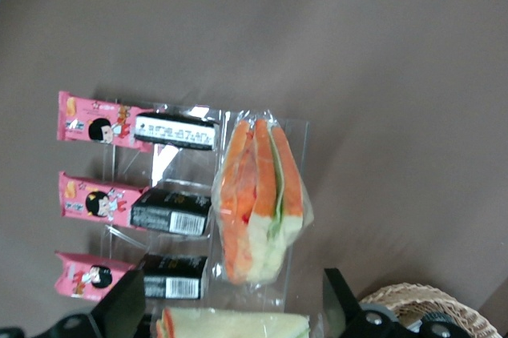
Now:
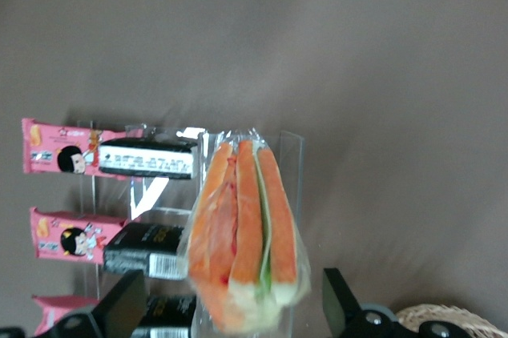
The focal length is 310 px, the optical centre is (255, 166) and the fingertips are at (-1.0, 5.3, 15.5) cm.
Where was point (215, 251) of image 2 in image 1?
[241, 194]
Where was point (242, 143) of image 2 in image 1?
[258, 121]
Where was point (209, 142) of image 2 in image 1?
[230, 119]
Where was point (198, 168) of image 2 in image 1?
[218, 142]
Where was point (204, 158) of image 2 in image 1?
[225, 133]
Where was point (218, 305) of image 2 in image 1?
[236, 242]
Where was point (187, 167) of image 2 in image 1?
[210, 140]
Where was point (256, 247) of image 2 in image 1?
[272, 193]
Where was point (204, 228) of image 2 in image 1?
[232, 178]
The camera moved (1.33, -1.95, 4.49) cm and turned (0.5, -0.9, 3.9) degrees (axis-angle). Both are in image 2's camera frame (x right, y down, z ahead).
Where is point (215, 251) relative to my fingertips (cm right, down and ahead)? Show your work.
Match in image 1: (241, 194)
Lens distortion: small
Corrected for the turn = (241, 194) rotated by (-0.5, 0.9, -3.9) degrees = (248, 197)
Parallax in y = 197 − 251 = -54 px
Pixels from centre = 197 − 166 = 31 px
Depth = (focal length × move down − pixels from centre × move ahead) / parallax = (310 × (-1.95) − 31 × 4.49) / (-54) = (-604.5 − 139.19) / (-54) = -743.69 / (-54) = 13.8 cm
Right of the camera = (x − centre x) × depth / focal length = (215 − 255) × 13.8 / 310 = -1.8 cm
Down from the camera = (y − centre y) × depth / focal length = (251 − 166) × 13.8 / 310 = 3.8 cm
From the fingertips = (right, down, depth) − fingertips = (-1.8, 3.8, 13.8) − (-1.0, 5.3, 15.5) = (-0.8, -1.5, -1.7) cm
If I closed now, would that point be between the fingertips? maybe
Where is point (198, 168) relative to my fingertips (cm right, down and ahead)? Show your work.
Match in image 1: (218, 142)
Lens distortion: small
Corrected for the turn = (218, 142) rotated by (-0.5, 0.9, -3.9) degrees = (221, 147)
Parallax in x = 221 − 198 = 23 px
Pixels from centre = 221 − 255 = -34 px
Depth = (focal length × move right − pixels from centre × move ahead) / parallax = (310 × 1.33 − (-34) × 4.49) / 23 = (412.3 − (-152.66)) / 23 = 564.96 / 23 = 24.6 cm
Right of the camera = (x − centre x) × depth / focal length = (198 − 255) × 24.6 / 310 = -4.5 cm
Down from the camera = (y − centre y) × depth / focal length = (168 − 166) × 24.6 / 310 = 0.2 cm
From the fingertips = (right, down, depth) − fingertips = (-4.5, 0.2, 24.6) − (-1.0, 5.3, 15.5) = (-3.5, -5.1, 9.1) cm
If I closed now, would that point be between the fingertips? no
